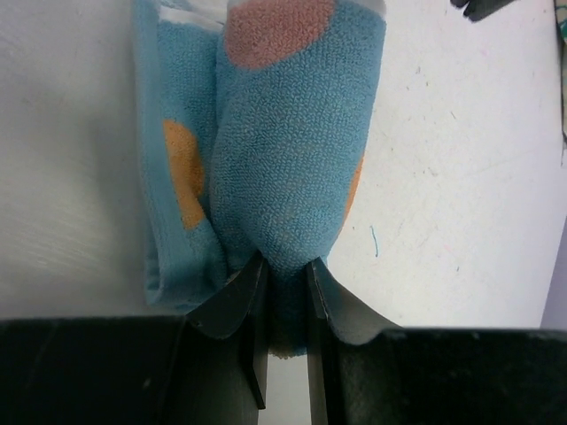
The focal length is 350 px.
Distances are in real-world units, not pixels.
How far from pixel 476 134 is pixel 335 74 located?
0.270 meters

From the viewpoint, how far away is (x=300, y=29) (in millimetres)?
117

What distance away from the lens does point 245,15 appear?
0.402 feet

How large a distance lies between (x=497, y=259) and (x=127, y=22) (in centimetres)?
41.2

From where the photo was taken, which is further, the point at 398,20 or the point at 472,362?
the point at 398,20

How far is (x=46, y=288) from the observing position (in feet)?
0.416

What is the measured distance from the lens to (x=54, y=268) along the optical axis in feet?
0.419

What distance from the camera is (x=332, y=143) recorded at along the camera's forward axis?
12.2 cm

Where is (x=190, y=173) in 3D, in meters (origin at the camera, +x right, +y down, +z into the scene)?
(-0.039, -0.017, 0.136)

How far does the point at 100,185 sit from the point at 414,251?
0.755 feet

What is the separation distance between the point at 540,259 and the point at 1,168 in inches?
23.51

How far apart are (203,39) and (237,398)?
131 mm

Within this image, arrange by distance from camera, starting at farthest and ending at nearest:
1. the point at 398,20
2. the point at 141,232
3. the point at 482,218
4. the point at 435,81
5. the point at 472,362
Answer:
1. the point at 482,218
2. the point at 435,81
3. the point at 398,20
4. the point at 141,232
5. the point at 472,362

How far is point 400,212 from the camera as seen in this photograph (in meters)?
0.264

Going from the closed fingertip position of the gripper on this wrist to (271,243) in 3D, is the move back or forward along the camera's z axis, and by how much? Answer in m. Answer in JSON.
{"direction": "back", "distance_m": 0.029}

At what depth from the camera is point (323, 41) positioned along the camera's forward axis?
4.64 inches

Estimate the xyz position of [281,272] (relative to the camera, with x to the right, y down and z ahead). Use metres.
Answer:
(-0.003, 0.019, 0.123)

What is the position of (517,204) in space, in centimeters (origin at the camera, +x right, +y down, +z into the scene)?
(27.5, -1.6, 41.7)

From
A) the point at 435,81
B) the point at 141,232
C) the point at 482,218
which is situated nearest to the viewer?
the point at 141,232

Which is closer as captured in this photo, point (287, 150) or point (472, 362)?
point (472, 362)

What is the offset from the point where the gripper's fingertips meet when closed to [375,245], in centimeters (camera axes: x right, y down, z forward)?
(6.1, 0.2, 9.9)

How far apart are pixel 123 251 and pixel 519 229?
0.455 metres

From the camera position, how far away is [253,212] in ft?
0.400

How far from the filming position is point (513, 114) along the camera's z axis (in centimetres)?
38.6

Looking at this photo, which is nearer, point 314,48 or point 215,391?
point 215,391

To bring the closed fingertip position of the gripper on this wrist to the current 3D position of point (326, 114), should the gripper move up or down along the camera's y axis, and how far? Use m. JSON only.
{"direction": "up", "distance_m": 0.054}

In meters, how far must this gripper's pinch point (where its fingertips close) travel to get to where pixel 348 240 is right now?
0.090
